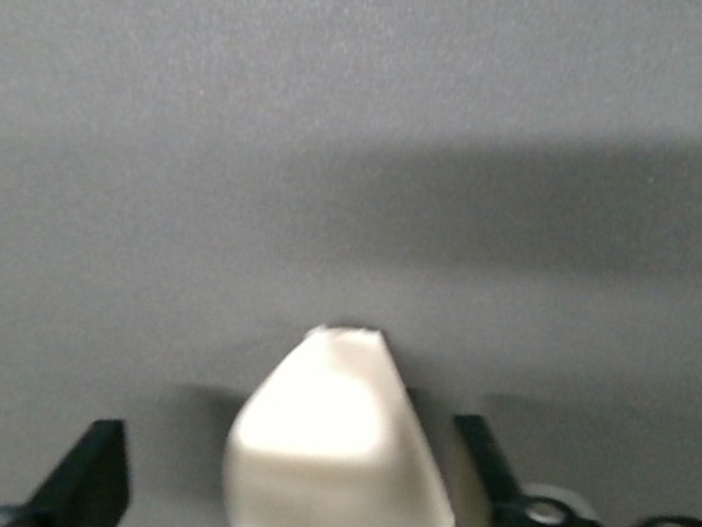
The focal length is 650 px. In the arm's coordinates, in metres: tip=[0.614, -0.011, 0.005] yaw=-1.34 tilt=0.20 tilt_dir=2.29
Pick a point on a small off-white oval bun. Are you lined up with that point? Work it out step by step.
Small off-white oval bun: at (339, 511)
Going straight down, the gripper lands at: (291, 466)
Error right in the picture ≈ 0.016 m
Error up in the picture ≈ 0.007 m, after correcting for the viewing angle (in raw pixels, the point is below the landing spot)
Picture right, in the arm's axes = (cos(yaw), sin(yaw)) = (cos(-1.34), sin(-1.34)) = (0.229, -0.973)
Picture up, in the arm's axes = (-sin(yaw), cos(yaw)) = (0.973, 0.229)
Move = error right × picture right + error up × picture up = 0.016 × (0.229, -0.973) + 0.007 × (0.973, 0.229) = (0.010, -0.014) m
Target = tip + move = (0.614, -0.011) + (0.010, -0.014) = (0.624, -0.025) m
Distance to move = √(0.010² + (-0.014)²) = 0.017 m
Lined up (within 0.02 m)? 0.017 < 0.02, so yes
